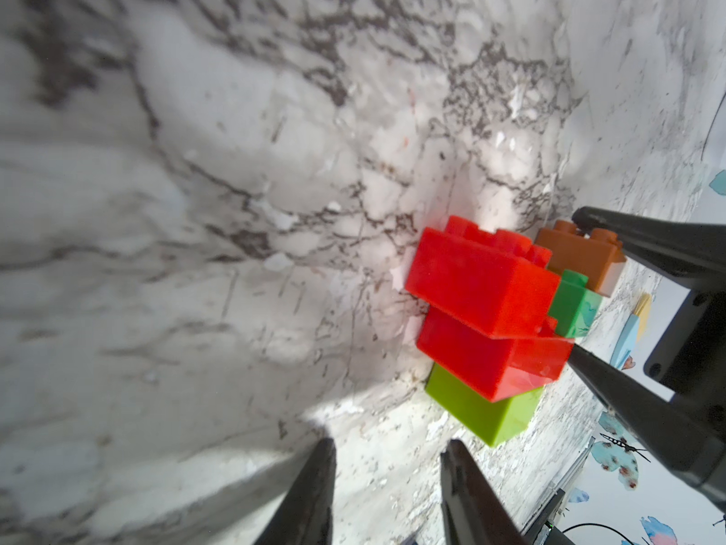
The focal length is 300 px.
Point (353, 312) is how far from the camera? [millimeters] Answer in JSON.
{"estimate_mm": 85}
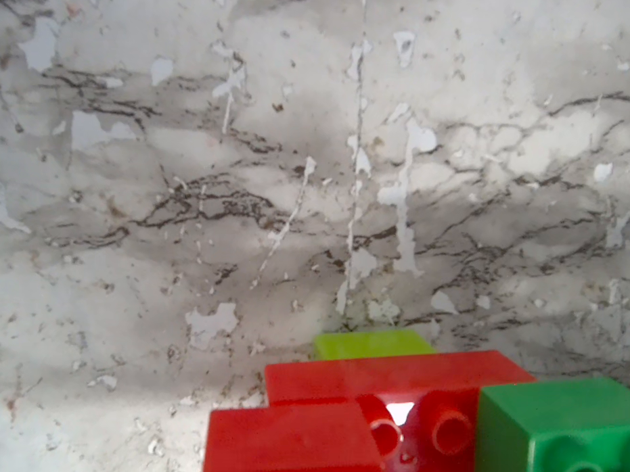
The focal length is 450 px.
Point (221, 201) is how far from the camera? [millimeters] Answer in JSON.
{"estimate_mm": 129}
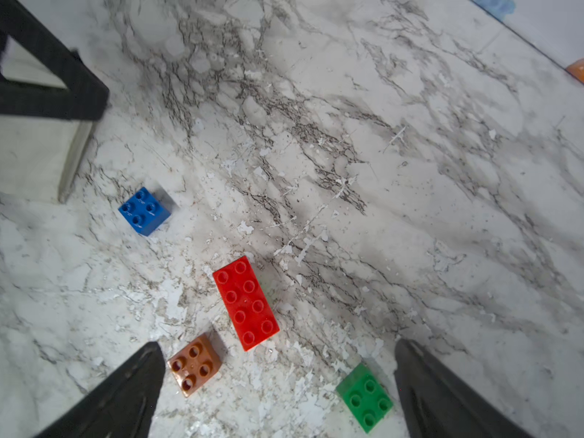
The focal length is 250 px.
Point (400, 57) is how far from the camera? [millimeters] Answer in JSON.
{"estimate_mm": 324}
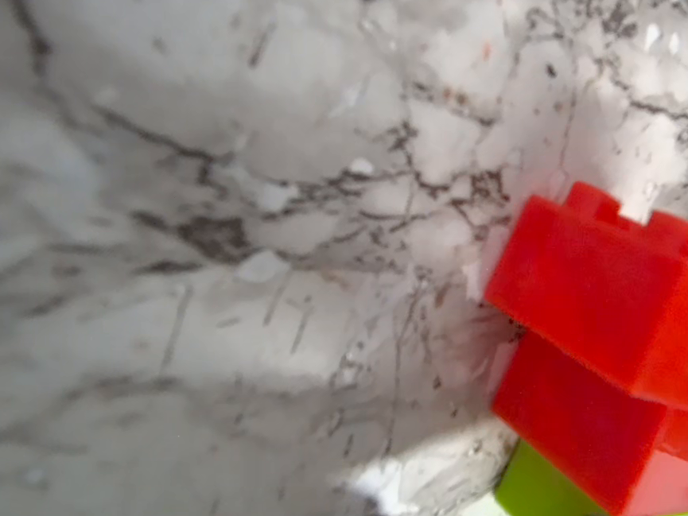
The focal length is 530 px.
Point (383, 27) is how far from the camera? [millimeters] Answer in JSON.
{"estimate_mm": 66}
